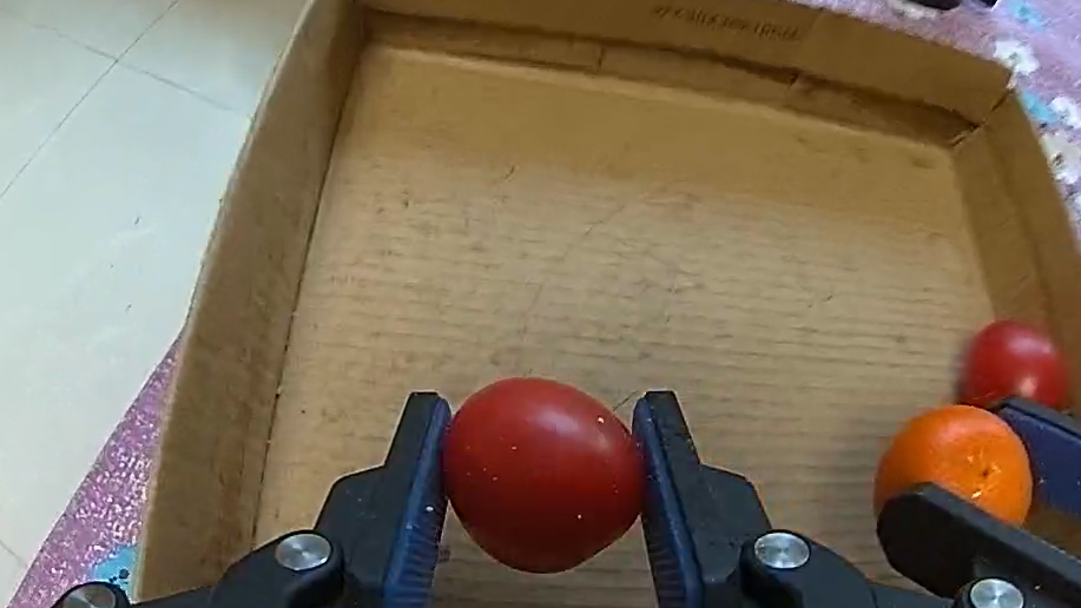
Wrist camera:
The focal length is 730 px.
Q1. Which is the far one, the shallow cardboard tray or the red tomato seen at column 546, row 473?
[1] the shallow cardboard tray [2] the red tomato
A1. 1

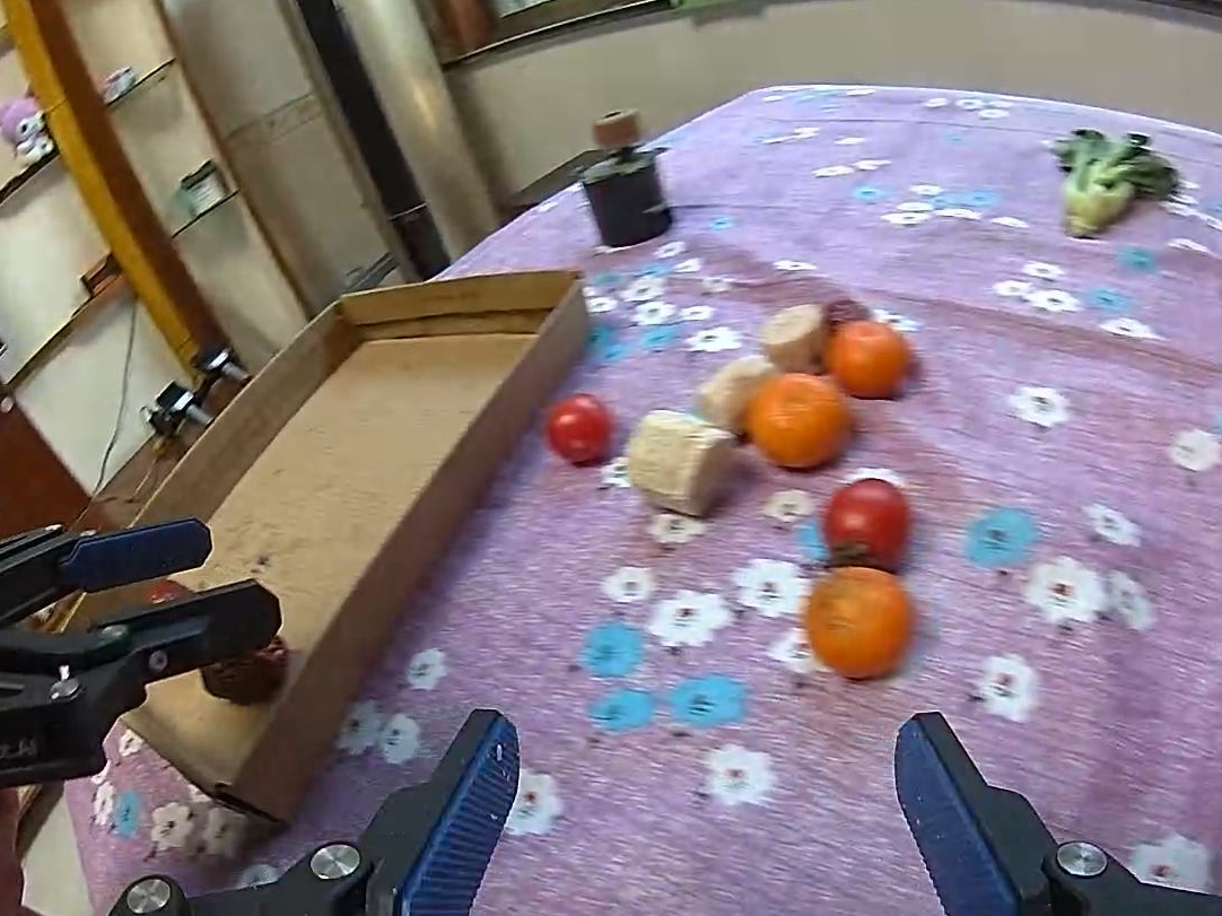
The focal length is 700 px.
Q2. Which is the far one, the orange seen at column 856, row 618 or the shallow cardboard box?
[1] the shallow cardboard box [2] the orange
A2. 1

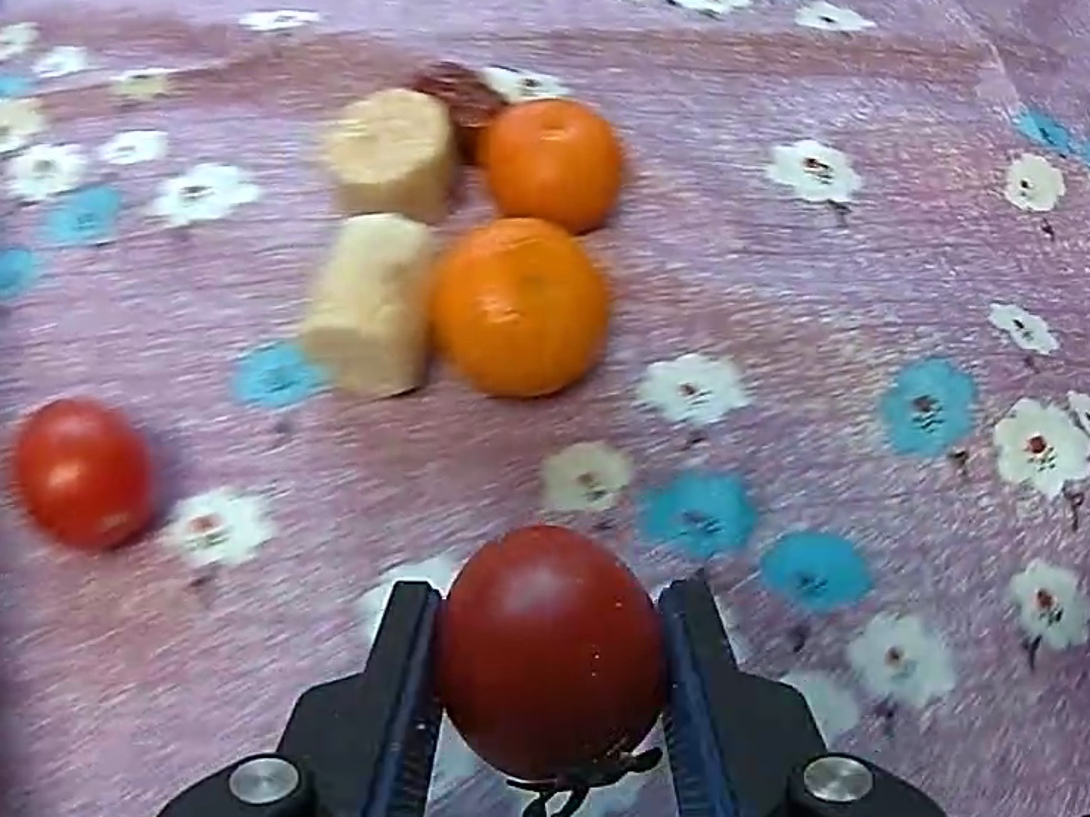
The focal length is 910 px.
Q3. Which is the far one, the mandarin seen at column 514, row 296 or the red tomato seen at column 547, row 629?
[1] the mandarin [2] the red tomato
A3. 1

